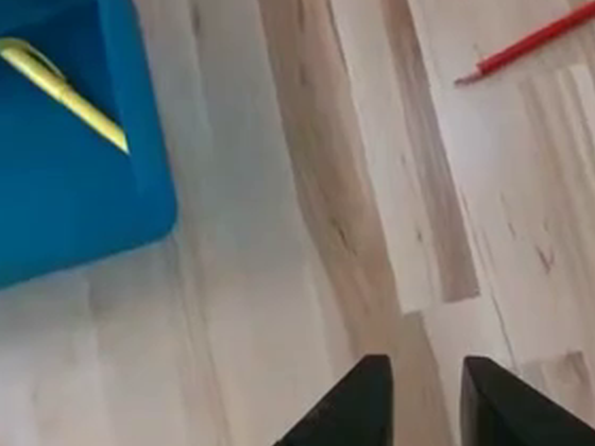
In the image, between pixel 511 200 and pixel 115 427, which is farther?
pixel 115 427

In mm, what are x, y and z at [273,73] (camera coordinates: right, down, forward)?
(-13, -90, 428)

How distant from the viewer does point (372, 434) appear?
3.00 inches

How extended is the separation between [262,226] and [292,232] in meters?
0.018

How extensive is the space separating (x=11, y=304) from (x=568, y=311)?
0.328m

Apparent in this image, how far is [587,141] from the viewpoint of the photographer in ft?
1.224

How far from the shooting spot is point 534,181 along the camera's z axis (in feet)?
1.233

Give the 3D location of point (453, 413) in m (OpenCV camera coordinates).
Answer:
(0.085, 0.103, 0.361)

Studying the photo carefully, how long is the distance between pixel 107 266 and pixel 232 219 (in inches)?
3.21

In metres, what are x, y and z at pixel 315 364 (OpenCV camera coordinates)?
(0.011, 0.080, 0.385)

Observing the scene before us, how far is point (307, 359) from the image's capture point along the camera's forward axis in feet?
1.267

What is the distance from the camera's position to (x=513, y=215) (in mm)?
375

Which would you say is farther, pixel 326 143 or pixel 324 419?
pixel 326 143

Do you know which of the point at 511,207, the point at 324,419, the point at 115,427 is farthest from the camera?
the point at 115,427

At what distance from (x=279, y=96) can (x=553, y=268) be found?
0.190m

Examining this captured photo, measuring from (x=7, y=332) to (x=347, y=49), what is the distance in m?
0.267

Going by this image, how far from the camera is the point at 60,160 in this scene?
44.9 centimetres

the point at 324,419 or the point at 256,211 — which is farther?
the point at 256,211

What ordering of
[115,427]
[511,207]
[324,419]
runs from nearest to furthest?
[324,419] < [511,207] < [115,427]

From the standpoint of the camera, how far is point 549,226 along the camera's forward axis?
0.369 meters

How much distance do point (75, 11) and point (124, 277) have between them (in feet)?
0.585

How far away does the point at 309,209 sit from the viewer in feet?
1.325

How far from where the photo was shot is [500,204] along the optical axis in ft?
1.239
